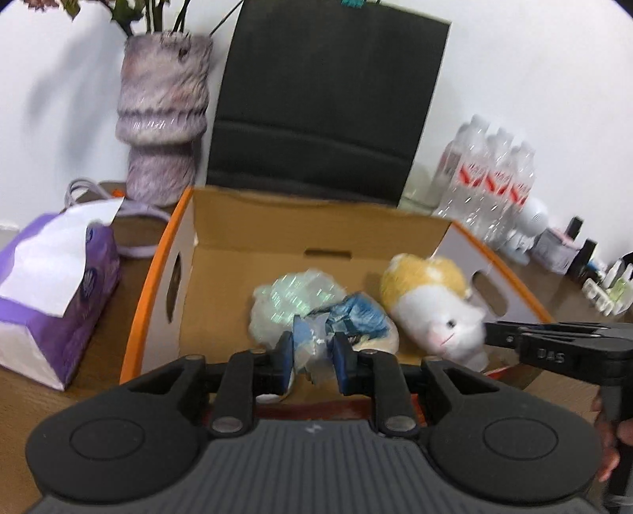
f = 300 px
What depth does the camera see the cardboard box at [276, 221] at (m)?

Looks like 0.320 m.

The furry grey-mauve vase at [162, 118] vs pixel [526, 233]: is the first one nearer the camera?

yes

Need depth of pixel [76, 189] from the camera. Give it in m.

About 0.359 m from the camera.

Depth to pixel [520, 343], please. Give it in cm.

14.8 cm or so.

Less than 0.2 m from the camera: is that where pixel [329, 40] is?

no

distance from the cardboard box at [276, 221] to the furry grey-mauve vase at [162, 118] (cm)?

About 20.1 cm, straight-line.

